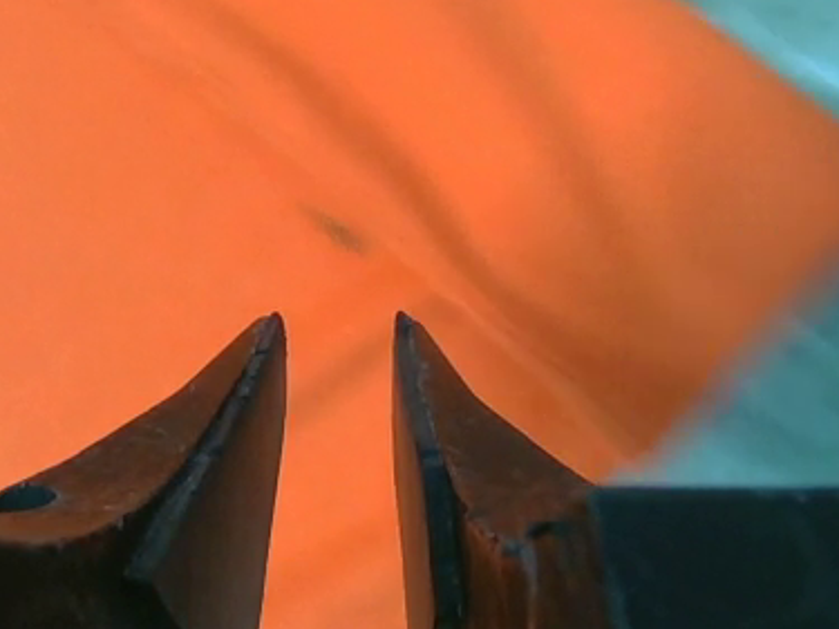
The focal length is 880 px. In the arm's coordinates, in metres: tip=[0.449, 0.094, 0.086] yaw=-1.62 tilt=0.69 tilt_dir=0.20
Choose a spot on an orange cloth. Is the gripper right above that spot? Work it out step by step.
Orange cloth: pixel (77, 39)
Spot straight below the gripper: (405, 245)
Offset right in the picture ≈ -0.085 m
Offset up in the picture ≈ 0.050 m
Picture right, in the arm's axes = (cos(yaw), sin(yaw)) = (cos(-1.62), sin(-1.62)) = (-0.049, -0.999)
Picture up, in the arm's axes = (-sin(yaw), cos(yaw)) = (0.999, -0.049)
Move = offset right × picture right + offset up × picture up = -0.085 × (-0.049, -0.999) + 0.050 × (0.999, -0.049) = (0.054, 0.082) m
Goal = tip + move = (0.449, 0.094) + (0.054, 0.082) = (0.503, 0.176) m
Length of the move = √(0.054² + 0.082²) = 0.098 m
Lined up (within 0.02 m)? 0.098 ≥ 0.02, so no
